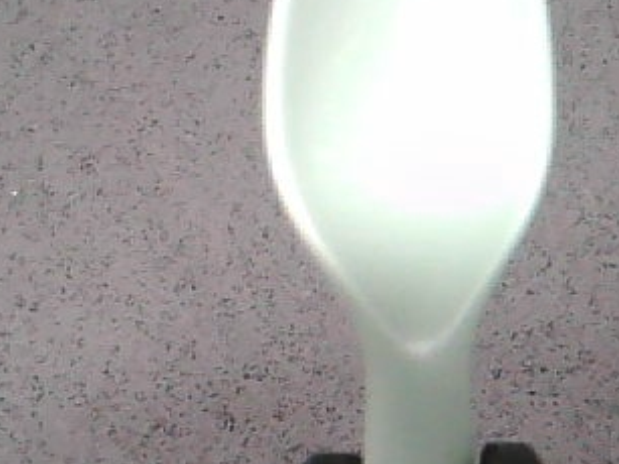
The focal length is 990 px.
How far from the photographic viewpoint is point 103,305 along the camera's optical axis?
1.406ft

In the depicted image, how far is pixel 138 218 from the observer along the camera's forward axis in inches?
17.45

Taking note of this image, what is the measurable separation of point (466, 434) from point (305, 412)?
29.9 centimetres

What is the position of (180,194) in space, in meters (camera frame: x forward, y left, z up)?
(0.446, 0.056, 0.016)

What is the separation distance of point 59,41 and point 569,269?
258 millimetres

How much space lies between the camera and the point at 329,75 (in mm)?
101

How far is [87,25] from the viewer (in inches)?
19.15

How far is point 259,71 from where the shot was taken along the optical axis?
0.47m

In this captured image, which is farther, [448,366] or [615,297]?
[615,297]

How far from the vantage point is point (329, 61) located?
0.10 meters

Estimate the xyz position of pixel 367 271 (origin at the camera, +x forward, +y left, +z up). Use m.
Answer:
(0.105, -0.006, -0.004)

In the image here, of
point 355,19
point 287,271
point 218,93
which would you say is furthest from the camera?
point 218,93

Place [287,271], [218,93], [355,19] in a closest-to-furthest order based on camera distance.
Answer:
[355,19]
[287,271]
[218,93]

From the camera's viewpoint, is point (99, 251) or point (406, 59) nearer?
point (406, 59)

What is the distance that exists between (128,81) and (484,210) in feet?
1.27

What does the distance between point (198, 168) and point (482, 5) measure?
356 millimetres

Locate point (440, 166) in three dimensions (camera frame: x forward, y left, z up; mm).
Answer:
(104, -14, 7)

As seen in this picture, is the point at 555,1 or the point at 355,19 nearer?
the point at 355,19

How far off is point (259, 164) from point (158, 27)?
0.290 feet

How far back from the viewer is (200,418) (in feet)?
1.33

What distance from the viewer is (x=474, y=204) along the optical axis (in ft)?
0.34

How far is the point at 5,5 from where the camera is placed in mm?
495
